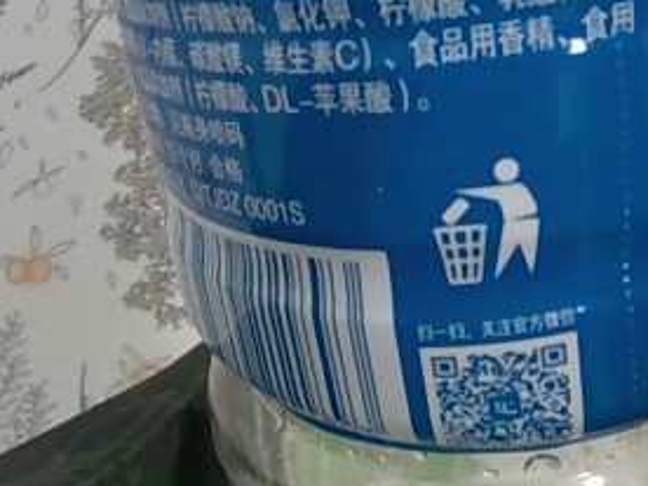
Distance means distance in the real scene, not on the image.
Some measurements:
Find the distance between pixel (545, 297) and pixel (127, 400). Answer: Approximately 6.0 cm
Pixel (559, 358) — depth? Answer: Approximately 6.6 cm
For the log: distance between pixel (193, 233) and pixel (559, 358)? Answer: Approximately 3.1 cm
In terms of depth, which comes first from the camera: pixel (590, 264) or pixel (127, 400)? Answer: Pixel (590, 264)
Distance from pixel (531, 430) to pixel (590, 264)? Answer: Approximately 1.4 cm
